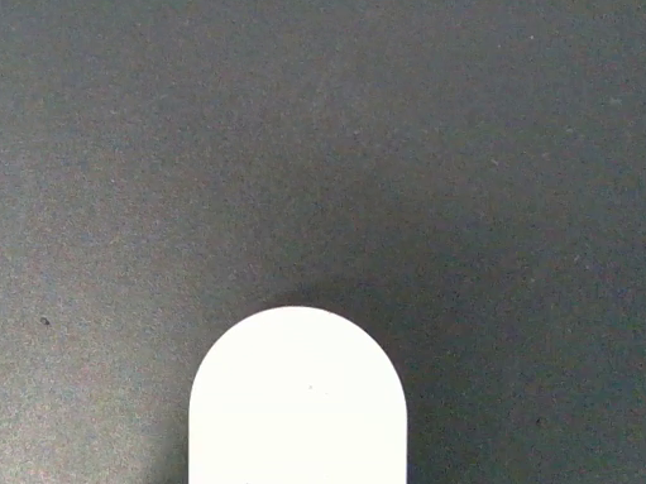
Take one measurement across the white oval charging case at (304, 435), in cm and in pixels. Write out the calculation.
Real size ≈ 3.8 cm
Opposite edges: (190, 435), (406, 435)
Apparent size = 406 - 190 = 216 px
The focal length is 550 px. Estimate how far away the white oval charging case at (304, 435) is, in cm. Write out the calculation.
Distance from the camera = focal length · real size / apparent size = 550 · 3.8 / 216 = 9.7 cm
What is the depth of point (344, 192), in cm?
11.5
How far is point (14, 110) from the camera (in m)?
0.125
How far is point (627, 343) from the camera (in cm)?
10.7
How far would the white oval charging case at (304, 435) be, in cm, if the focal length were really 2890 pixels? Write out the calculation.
Distance from the camera = focal length · real size / apparent size = 2890 · 3.8 / 216 = 50.8 cm
